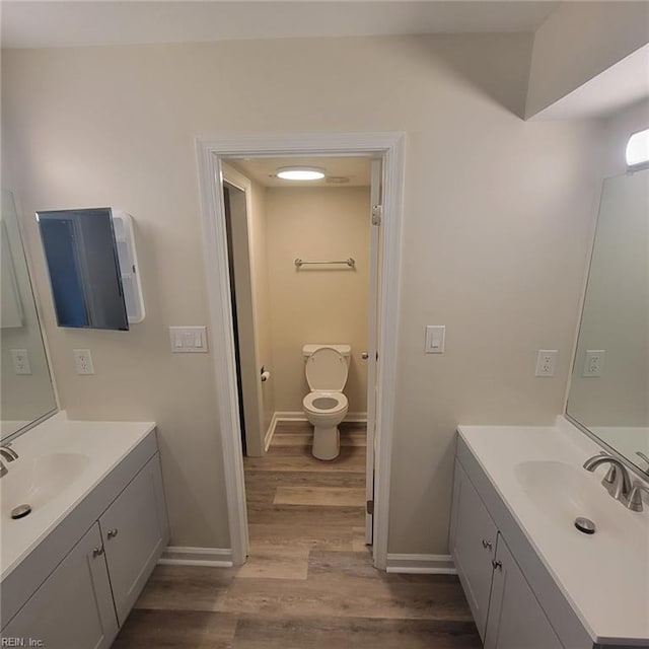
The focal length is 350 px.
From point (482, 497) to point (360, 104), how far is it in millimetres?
1641

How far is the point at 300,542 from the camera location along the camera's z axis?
2.04 metres

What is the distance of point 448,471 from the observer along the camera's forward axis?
1722 mm

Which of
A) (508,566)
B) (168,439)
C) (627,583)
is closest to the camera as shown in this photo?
(627,583)

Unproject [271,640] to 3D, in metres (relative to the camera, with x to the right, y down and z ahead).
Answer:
(-0.24, 1.40, 1.53)

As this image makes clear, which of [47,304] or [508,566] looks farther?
[47,304]

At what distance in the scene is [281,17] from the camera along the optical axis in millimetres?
1196

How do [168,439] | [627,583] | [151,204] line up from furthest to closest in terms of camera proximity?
1. [168,439]
2. [151,204]
3. [627,583]

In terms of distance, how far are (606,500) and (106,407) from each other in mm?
2119

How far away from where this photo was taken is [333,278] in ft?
10.2

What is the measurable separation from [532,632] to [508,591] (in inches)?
6.2

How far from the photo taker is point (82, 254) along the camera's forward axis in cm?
142

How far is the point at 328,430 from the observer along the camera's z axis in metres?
2.76

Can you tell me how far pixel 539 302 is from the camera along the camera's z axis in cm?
150

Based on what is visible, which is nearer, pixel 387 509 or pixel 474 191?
pixel 474 191

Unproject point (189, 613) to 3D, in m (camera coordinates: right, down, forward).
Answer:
(-0.64, 1.37, 1.65)

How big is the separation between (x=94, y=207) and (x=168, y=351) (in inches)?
26.9

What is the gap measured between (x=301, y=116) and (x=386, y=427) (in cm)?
140

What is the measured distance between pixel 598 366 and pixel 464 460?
2.26ft

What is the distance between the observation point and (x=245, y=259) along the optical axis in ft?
8.14

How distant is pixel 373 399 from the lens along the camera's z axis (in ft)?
5.78

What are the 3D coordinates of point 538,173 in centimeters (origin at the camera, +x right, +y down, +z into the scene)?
(86, -60, 138)

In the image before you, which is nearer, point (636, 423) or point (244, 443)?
point (636, 423)
